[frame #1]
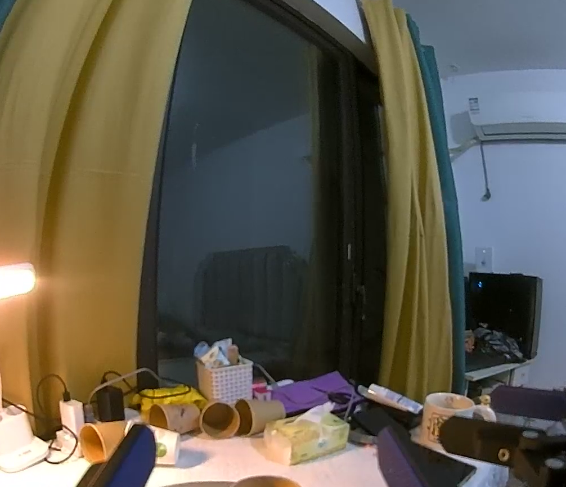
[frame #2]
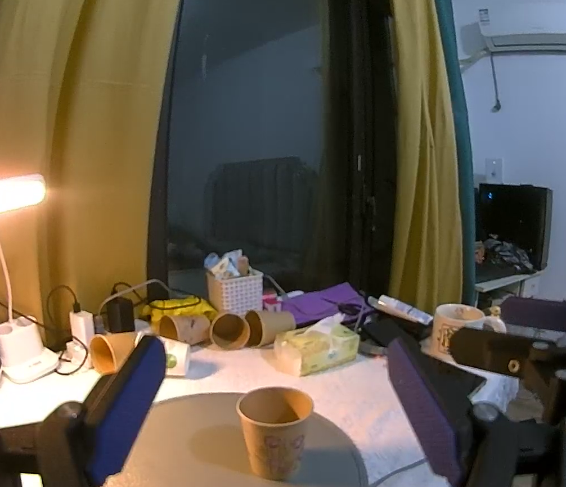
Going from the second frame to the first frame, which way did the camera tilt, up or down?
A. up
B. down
A
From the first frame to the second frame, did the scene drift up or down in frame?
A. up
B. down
A
